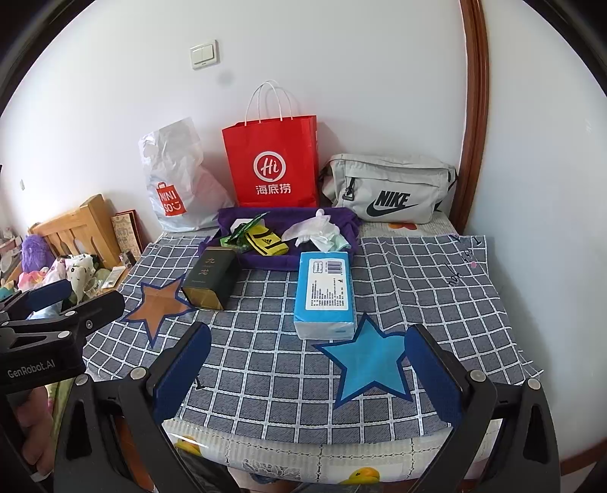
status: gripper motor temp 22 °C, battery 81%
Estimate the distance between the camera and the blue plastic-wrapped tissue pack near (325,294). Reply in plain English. Roughly 0.364 m from the viewpoint.
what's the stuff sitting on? A table covered with a dark grey and white checked cloth that has star shapes on it.
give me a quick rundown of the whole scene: A table with a checked cloth stands against a white wall, with a white plastic bag, a red paper bag and a light grey Nike bag along the back. In front of them are a purple cloth holding a few small items, a dark box and a blue and white pack. Black gripper jaws with blue pads reach in from the bottom, and some plush toys are off to the left.
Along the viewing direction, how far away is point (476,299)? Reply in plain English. It's roughly 0.384 m from the lens.
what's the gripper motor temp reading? 22 °C
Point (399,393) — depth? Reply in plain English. The camera is 0.277 m from point (399,393).
